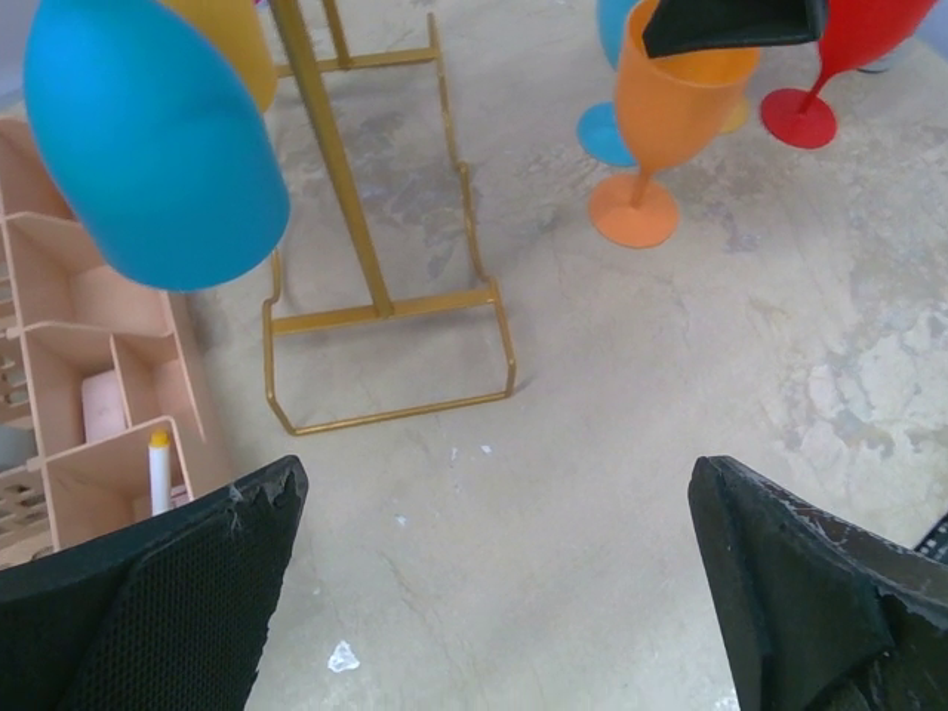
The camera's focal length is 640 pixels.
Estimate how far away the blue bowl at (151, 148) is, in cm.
22.4
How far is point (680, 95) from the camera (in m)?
0.369
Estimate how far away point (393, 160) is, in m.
0.525
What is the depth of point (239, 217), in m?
0.254
